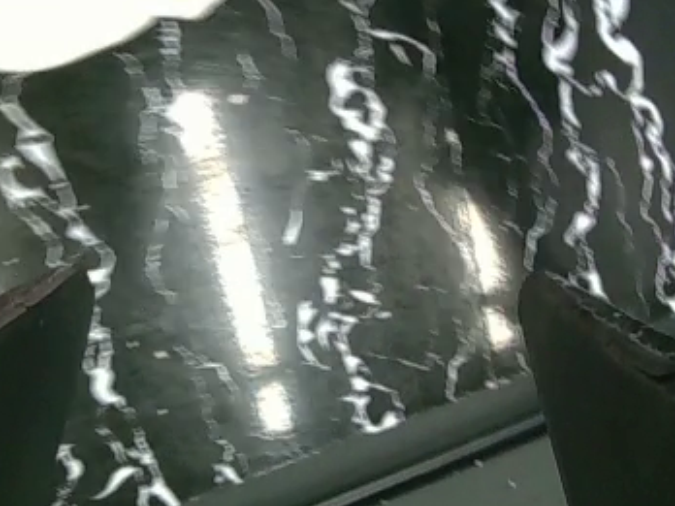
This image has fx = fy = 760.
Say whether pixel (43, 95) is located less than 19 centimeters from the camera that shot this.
no
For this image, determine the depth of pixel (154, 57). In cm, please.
35.0 centimeters
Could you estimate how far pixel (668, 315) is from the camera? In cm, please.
49.0 centimeters
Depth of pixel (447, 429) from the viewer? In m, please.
0.450 meters
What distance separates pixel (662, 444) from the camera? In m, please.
0.094 meters
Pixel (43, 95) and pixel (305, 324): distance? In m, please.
0.174 meters
